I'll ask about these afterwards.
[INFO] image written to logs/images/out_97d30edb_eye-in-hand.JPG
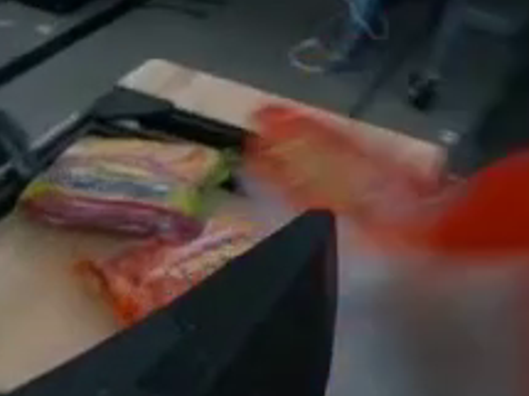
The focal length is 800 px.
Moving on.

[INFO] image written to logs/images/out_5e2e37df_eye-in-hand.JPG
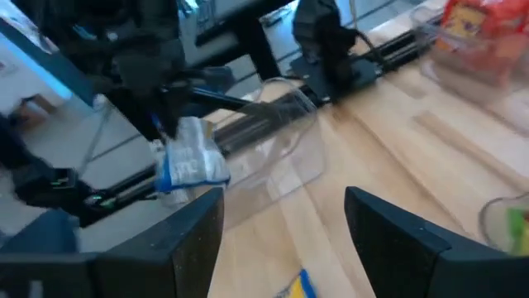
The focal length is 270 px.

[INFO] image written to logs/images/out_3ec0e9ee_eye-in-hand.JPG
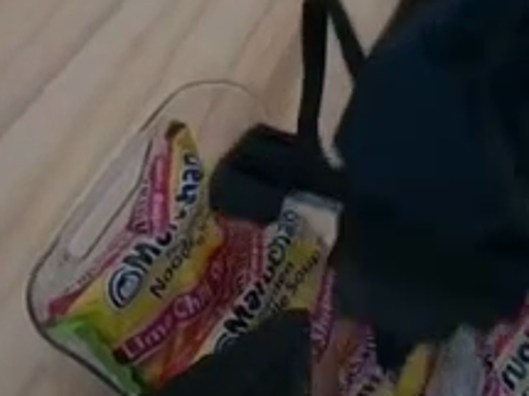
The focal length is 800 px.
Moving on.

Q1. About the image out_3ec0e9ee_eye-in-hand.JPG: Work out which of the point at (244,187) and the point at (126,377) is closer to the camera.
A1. I'd say the point at (244,187).

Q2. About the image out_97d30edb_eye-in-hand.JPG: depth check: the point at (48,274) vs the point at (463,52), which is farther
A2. The point at (463,52) is the more distant one.

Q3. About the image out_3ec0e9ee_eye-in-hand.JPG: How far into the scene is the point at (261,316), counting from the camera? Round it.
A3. Looks like 41 centimetres.

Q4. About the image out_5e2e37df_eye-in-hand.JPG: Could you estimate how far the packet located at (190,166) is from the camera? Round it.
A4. It's about 40 centimetres away.

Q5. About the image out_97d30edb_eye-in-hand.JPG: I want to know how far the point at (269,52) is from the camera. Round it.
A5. It's roughly 307 centimetres from the lens.

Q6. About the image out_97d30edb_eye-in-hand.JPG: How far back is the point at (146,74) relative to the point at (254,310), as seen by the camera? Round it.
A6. Close to 78 centimetres.

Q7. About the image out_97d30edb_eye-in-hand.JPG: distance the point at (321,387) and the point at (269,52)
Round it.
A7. I'd say 303 centimetres.

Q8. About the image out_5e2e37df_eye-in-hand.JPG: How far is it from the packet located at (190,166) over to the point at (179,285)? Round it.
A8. Around 34 centimetres, point to point.

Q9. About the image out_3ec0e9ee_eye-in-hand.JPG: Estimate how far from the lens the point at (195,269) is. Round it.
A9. The camera is 40 centimetres from the point at (195,269).

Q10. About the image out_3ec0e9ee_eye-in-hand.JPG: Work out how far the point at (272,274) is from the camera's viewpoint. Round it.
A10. The point at (272,274) sits about 42 centimetres away.

